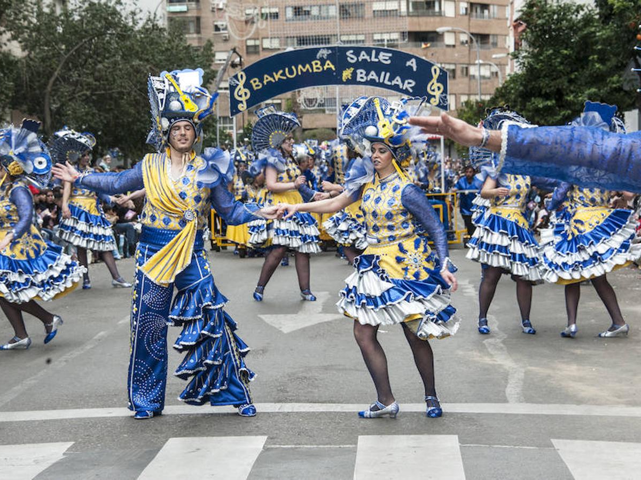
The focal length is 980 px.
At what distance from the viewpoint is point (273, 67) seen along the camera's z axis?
2149cm

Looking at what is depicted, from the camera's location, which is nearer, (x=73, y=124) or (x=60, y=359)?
(x=60, y=359)

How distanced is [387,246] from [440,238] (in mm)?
373

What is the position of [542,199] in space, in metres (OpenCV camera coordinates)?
(6.24, -1.13, 27.57)

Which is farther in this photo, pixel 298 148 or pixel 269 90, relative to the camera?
pixel 269 90

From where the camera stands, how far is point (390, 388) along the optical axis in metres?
6.81

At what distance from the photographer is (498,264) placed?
1032 cm

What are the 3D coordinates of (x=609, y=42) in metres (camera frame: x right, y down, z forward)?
(6.34, -4.35, 21.52)

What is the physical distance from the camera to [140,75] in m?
35.9

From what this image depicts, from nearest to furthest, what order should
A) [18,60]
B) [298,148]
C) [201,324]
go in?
[201,324], [298,148], [18,60]

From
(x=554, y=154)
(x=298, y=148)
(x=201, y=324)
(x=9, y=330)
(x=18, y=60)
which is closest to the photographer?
(x=554, y=154)

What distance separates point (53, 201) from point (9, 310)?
409 inches

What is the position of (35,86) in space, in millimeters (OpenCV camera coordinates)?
(-10226, -5530, 35292)

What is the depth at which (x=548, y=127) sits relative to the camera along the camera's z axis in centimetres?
322

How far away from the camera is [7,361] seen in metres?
9.48

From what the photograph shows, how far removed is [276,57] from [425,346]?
50.3ft

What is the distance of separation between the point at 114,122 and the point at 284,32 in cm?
1934

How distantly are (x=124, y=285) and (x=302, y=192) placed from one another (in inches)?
181

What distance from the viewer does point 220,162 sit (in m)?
7.00

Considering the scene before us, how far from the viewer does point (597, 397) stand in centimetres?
737

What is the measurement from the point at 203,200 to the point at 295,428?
1.74 metres

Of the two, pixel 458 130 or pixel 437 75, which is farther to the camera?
pixel 437 75

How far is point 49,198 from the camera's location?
65.2ft
